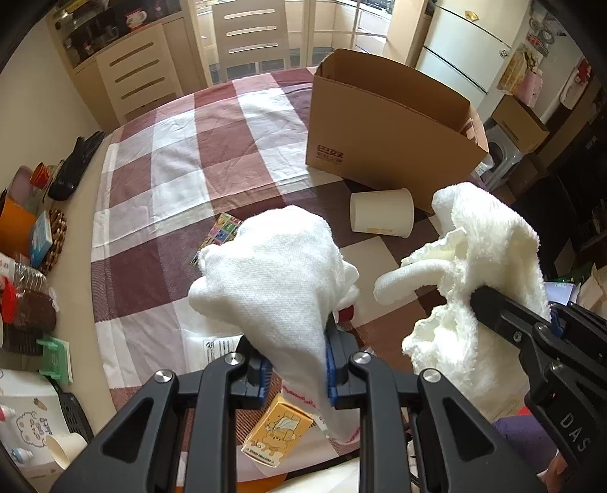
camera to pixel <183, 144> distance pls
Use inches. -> Approximately 15.1 in.
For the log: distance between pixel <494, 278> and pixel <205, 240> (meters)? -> I get 0.283 m.
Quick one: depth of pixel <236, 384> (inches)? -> Roughly 2.8 in.
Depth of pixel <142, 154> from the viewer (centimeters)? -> Estimated at 37.8 cm.
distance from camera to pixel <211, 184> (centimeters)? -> Its depth is about 34.9 cm.
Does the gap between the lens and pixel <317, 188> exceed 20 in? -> No.
